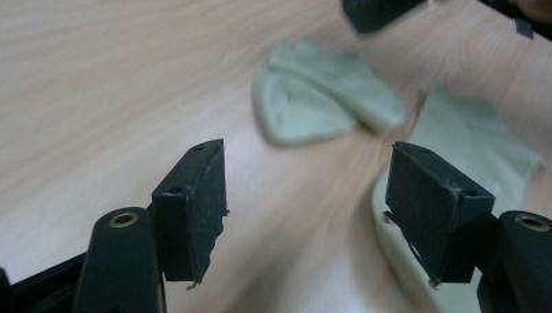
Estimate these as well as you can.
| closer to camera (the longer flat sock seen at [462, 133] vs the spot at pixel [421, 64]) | longer flat sock seen at [462, 133] |
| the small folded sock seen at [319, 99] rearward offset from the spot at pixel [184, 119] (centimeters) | 3.6 |
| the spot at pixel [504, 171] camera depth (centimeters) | 19.0 |
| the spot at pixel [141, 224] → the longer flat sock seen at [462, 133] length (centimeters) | 22.2 |
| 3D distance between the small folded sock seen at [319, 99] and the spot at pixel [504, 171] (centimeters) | 12.9 |
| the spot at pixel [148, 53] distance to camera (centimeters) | 19.6 |
